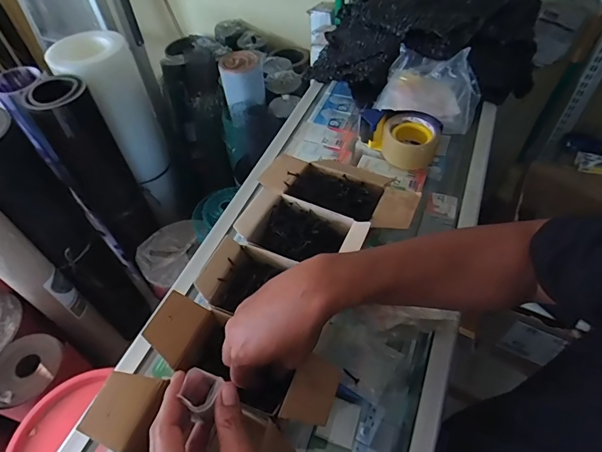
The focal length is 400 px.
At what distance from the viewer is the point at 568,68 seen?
3.832 ft

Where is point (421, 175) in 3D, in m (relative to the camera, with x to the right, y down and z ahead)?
(0.220, -0.091, 0.721)

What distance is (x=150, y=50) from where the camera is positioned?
1645mm

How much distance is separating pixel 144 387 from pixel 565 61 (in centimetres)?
137.1

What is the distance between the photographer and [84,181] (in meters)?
1.27

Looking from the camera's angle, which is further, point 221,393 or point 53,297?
point 53,297

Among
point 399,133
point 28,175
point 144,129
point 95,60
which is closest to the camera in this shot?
point 399,133

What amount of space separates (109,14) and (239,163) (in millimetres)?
968

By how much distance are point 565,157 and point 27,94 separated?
5.330ft

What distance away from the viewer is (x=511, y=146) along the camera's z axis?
137.1 centimetres

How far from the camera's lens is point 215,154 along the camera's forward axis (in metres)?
1.54

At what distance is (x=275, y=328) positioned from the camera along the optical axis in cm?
35.3

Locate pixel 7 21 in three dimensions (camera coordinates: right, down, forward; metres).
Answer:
(-1.444, -1.006, 1.948)

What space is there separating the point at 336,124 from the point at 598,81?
0.82 m

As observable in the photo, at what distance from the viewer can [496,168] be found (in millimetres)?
1412

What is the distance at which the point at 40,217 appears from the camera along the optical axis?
1165 mm

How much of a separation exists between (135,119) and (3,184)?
48.4 cm

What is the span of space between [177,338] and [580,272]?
39.7cm

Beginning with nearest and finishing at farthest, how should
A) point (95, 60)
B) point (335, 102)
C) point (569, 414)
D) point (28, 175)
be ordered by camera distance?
point (569, 414) → point (335, 102) → point (28, 175) → point (95, 60)

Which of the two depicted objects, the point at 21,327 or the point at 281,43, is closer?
the point at 21,327

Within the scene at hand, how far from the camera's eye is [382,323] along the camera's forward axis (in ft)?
1.68

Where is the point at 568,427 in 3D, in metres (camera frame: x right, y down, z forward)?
(0.191, 0.144, 0.283)

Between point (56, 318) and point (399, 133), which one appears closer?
point (399, 133)
